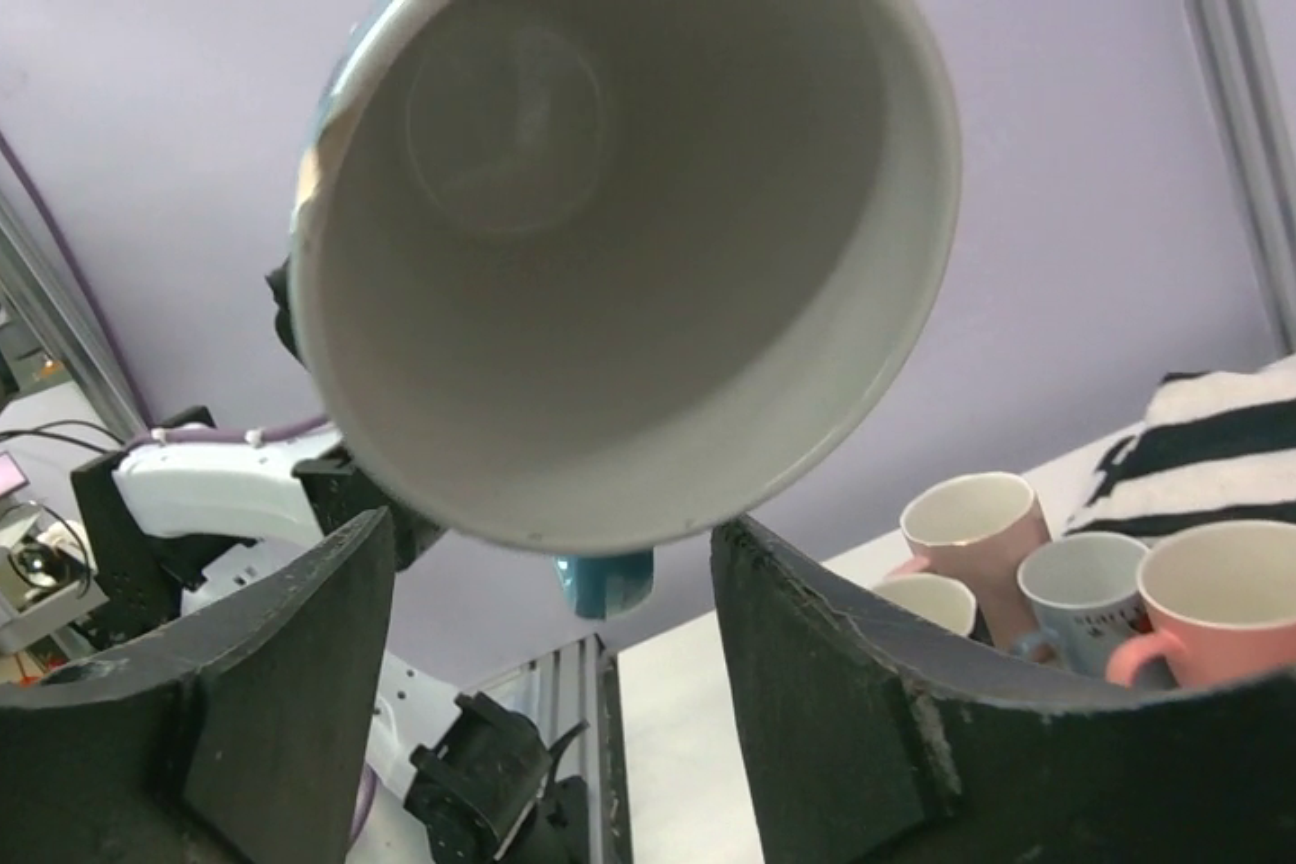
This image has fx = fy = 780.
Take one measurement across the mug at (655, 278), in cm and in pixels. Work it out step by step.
True size ≈ 8.0 cm
Edges: (290, 278), (942, 278)
Size in pixels = 942 - 290 = 652 px
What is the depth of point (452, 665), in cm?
84.0
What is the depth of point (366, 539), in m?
0.125
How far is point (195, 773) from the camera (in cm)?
6.7
